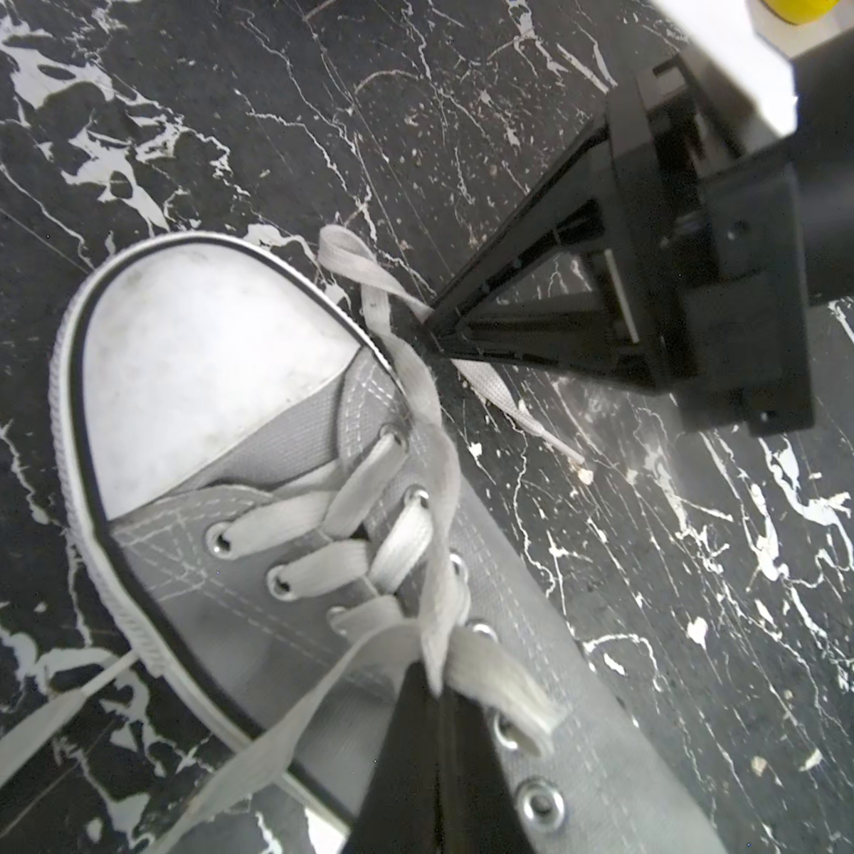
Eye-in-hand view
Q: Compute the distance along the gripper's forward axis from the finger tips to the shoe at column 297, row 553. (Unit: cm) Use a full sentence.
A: Looking down the gripper's axis, the fingertips are behind the shoe at column 297, row 553 by 2.1 cm.
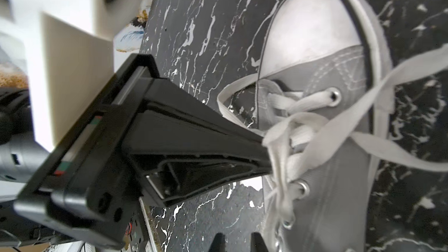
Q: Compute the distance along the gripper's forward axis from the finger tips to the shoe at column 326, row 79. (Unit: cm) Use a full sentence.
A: Looking down the gripper's axis, the fingertips are behind the shoe at column 326, row 79 by 4.7 cm.
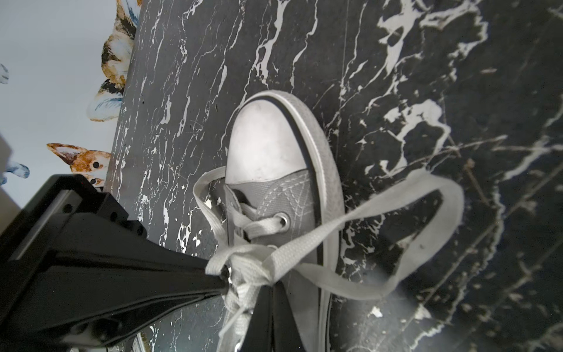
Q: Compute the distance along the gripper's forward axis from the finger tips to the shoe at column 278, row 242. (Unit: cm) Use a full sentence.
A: Looking down the gripper's axis, the fingertips are behind the shoe at column 278, row 242 by 1.7 cm.
